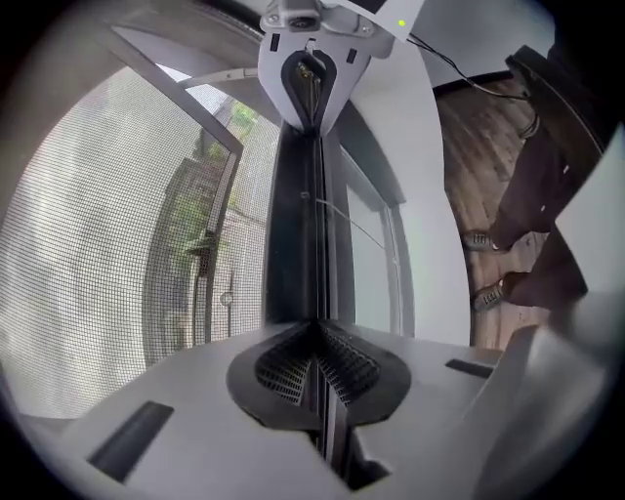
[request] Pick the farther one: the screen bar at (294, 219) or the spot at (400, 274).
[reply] The spot at (400, 274).
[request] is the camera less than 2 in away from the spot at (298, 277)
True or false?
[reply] False.
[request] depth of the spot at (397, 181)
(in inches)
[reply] Approximately 27.0 in.
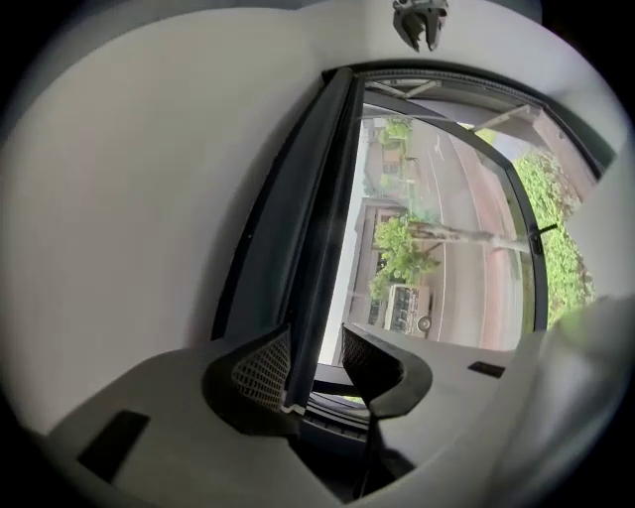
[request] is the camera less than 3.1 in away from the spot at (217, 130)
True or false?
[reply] False.
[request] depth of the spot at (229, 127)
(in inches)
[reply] Approximately 6.1 in.
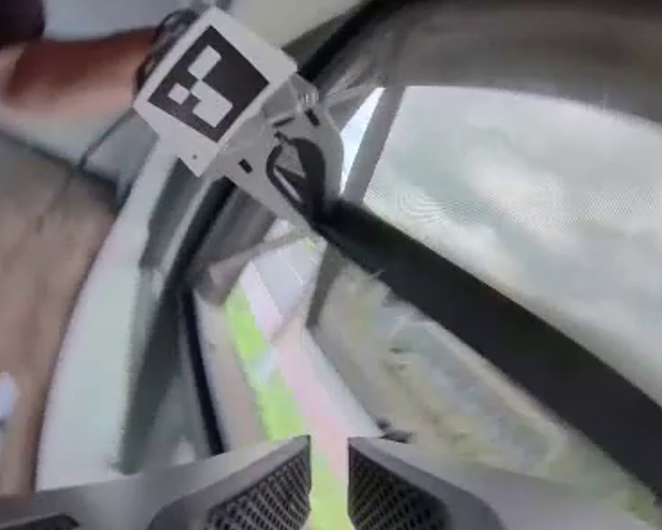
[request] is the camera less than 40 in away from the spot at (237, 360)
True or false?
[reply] True.
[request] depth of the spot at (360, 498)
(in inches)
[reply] Approximately 3.1 in.
